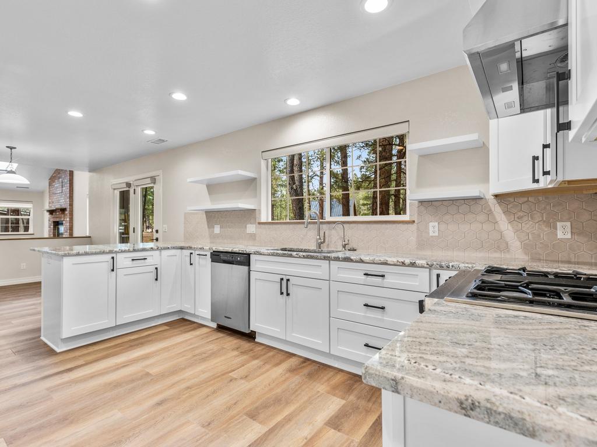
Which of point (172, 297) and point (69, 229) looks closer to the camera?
point (172, 297)

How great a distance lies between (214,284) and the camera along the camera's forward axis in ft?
11.5

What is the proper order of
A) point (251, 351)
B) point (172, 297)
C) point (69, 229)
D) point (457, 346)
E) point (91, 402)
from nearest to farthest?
point (457, 346)
point (91, 402)
point (251, 351)
point (172, 297)
point (69, 229)

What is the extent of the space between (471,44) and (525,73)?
36cm

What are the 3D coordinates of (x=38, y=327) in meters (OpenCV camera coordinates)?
(-2.95, 1.19, 3.61)

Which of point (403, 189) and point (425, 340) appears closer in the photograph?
point (425, 340)

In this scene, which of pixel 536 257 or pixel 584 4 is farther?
pixel 536 257

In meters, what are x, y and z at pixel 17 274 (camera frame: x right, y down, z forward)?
(-5.56, 1.01, 6.30)

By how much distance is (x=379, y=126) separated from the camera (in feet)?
9.82

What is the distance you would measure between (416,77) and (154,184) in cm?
444

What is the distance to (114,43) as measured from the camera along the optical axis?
2.29 meters

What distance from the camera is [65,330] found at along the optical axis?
2.92m

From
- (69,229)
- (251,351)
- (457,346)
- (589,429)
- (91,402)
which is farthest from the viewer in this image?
(69,229)

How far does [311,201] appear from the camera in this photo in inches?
142

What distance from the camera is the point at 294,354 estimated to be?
113 inches

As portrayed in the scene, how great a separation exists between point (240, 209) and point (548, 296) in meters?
3.52

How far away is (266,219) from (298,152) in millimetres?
915

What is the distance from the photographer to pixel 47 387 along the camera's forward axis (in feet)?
7.50

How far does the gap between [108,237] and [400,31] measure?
6.55 m

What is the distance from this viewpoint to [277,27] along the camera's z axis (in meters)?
2.11

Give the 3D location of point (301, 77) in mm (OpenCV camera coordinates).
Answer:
(28, -1280, 2789)

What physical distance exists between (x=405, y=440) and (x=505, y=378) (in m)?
0.21

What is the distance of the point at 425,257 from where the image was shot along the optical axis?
2.39 metres
